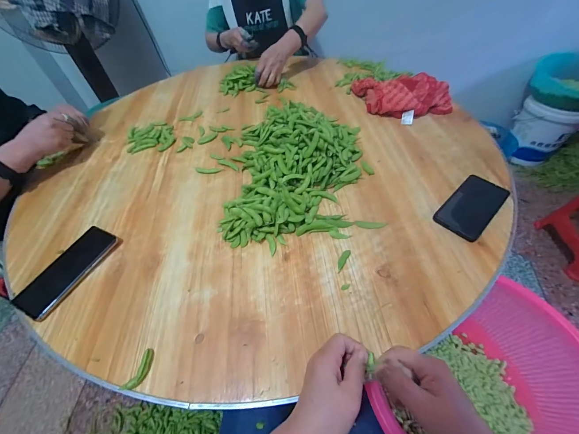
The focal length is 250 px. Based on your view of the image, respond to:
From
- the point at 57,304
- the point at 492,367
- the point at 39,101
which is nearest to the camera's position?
the point at 57,304

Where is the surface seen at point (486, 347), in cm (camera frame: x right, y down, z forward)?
(46.3, 30.8, 58.9)

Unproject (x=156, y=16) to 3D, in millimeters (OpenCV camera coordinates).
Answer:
(-683, -1033, 1289)

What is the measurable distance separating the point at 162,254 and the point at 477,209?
58.8cm

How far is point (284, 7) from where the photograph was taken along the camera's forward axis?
0.988m

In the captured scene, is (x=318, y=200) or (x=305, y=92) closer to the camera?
(x=318, y=200)

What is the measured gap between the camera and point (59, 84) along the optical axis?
1450 mm

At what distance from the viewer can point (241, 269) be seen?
1.417 ft

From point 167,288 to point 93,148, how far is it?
1.749 ft

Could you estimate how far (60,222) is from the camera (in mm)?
526

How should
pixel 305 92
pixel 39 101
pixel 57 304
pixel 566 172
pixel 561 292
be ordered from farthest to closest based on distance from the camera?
1. pixel 566 172
2. pixel 39 101
3. pixel 561 292
4. pixel 305 92
5. pixel 57 304

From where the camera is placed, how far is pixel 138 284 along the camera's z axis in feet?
1.405

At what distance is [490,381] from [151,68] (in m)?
1.923

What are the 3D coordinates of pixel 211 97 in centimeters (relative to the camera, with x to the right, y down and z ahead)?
(-26.3, -40.2, 84.2)

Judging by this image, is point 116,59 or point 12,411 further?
point 116,59

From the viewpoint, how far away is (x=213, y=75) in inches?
37.12

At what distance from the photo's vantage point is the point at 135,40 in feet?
4.250

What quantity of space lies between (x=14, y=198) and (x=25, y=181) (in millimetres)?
45

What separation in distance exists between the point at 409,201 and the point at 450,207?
70 mm

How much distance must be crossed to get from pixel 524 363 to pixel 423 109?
0.647m

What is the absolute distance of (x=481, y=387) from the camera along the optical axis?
20.38 inches

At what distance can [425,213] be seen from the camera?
18.87 inches

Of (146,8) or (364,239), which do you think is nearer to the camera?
(364,239)
